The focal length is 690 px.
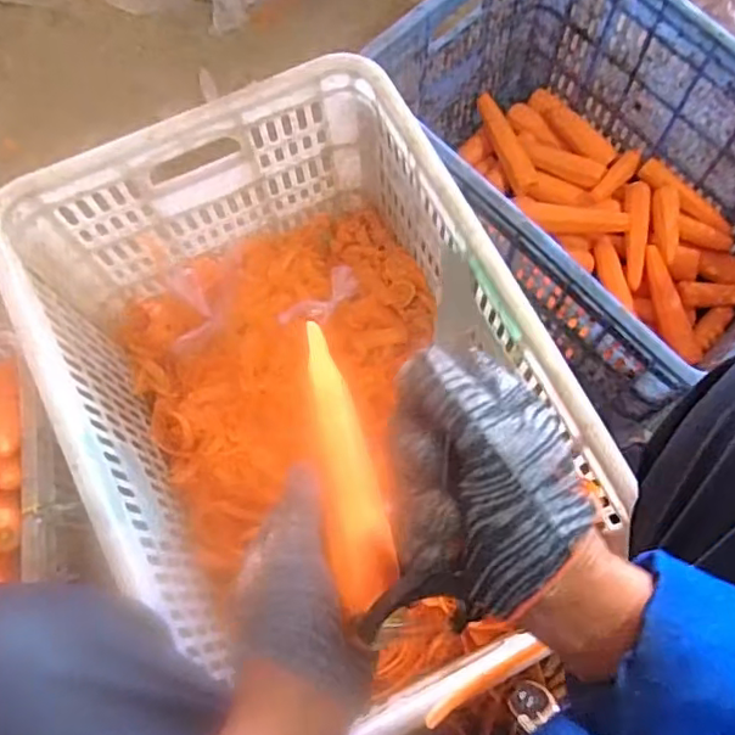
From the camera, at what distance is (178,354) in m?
0.890

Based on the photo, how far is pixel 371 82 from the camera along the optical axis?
0.733 meters

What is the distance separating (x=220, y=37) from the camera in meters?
1.182

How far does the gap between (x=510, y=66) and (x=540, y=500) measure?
922 mm

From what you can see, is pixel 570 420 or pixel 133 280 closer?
pixel 570 420

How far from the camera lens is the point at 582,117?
3.420 feet

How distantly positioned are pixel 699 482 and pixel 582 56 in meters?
0.749

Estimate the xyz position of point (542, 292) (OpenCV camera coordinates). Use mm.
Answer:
(205, -87, 796)

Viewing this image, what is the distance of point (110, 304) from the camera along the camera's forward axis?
90.7cm

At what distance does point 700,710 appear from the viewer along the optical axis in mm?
273

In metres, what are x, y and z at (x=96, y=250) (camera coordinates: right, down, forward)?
(-0.310, -0.133, 0.827)

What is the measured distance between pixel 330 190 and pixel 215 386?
0.966ft

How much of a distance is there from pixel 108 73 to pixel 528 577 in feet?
3.753

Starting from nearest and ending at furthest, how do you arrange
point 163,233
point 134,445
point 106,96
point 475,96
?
1. point 134,445
2. point 163,233
3. point 475,96
4. point 106,96

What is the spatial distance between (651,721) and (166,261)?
76.7 cm

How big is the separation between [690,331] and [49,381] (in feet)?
2.511

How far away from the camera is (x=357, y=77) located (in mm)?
741

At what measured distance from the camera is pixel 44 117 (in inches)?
45.04

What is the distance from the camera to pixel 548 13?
98.3cm

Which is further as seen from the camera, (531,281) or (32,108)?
(32,108)

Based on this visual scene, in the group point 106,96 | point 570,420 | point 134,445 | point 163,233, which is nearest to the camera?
point 570,420

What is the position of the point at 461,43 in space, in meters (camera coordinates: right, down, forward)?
(0.125, -0.420, 0.916)

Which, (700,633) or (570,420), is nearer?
(700,633)
